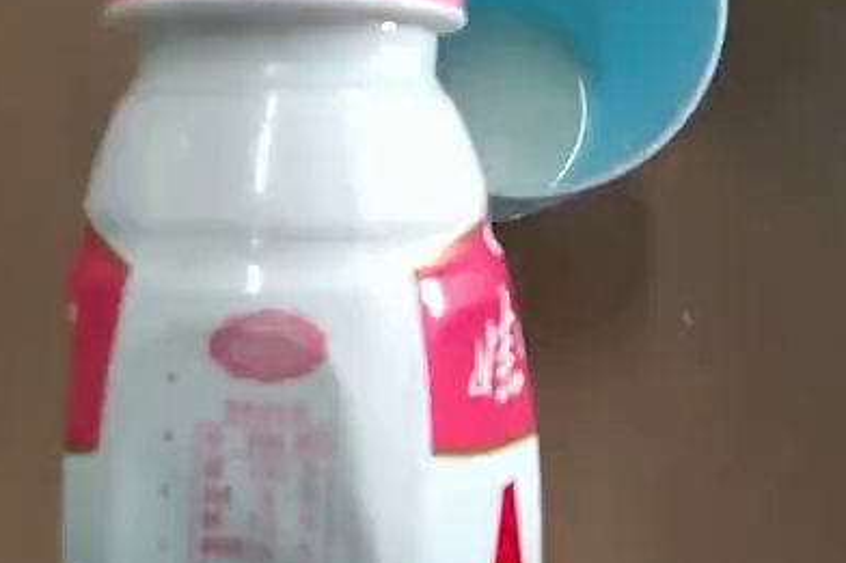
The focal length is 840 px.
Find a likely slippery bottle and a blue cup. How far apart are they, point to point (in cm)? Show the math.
Likely slippery bottle: pixel (303, 464), depth ≈ 8.4 cm
Blue cup: pixel (579, 65), depth ≈ 22.6 cm
Gap in the image plane ≈ 10.1 cm
Depth gap = 22.6 − 8.4 = 14.2 cm
Total distance = √(gap in the image plane² + depth gap²) = √(10.1² + 14.2²) = 17.4 cm
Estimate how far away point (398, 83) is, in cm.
9.2
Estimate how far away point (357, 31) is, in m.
0.089
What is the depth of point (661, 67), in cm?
17.8
